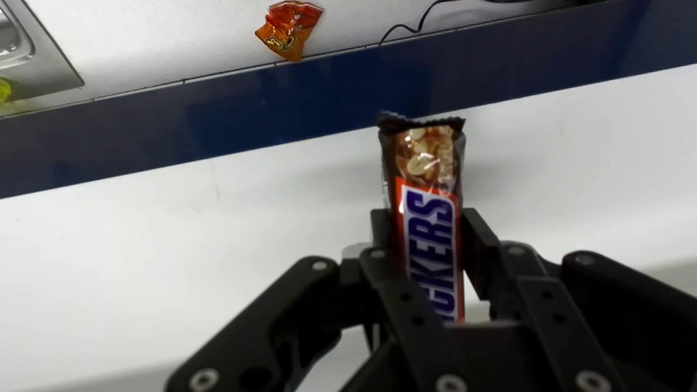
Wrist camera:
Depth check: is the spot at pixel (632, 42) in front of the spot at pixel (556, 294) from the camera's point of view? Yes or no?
no

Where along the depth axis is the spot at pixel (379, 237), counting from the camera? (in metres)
approximately 0.144 m

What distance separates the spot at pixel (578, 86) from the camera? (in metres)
approximately 0.200 m

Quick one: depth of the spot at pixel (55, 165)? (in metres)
approximately 0.206 m

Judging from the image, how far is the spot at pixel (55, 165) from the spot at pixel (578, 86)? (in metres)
approximately 0.271 m

